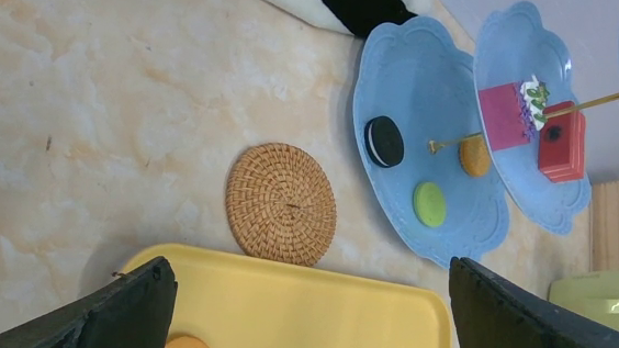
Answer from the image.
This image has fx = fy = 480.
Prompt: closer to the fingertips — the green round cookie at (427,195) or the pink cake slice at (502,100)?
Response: the pink cake slice

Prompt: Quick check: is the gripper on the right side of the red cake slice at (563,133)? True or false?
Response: false

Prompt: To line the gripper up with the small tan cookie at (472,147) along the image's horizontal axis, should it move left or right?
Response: right

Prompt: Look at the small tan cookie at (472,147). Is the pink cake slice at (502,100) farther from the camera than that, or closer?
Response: closer

